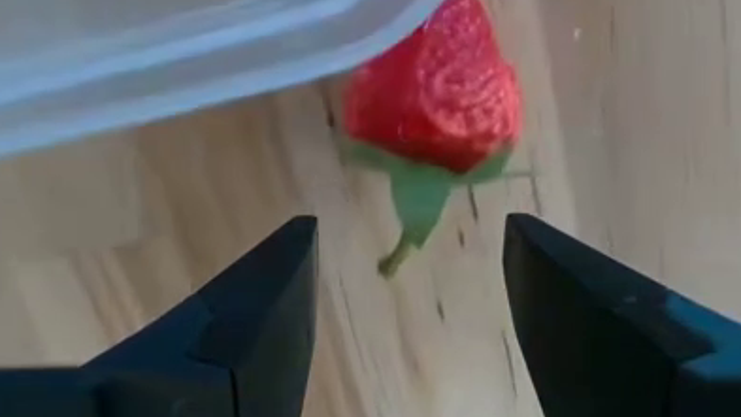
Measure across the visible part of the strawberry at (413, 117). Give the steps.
Physical span: about 2.6 cm
Edges: (365, 64), (472, 183)
Apparent span = sqrt((472 - 365)^2 + (183 - 64)^2) = 160 px
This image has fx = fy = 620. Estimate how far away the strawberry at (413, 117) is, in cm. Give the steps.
Distance from the camera = focal length * physical span / apparent span = 620 * 2.6 / 160 = 10.1 cm
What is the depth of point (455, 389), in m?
0.151
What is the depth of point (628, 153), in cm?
12.8
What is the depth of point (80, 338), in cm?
15.6
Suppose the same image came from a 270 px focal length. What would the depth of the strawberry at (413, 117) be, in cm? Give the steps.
Distance from the camera = focal length * physical span / apparent span = 270 * 2.6 / 160 = 4.4 cm
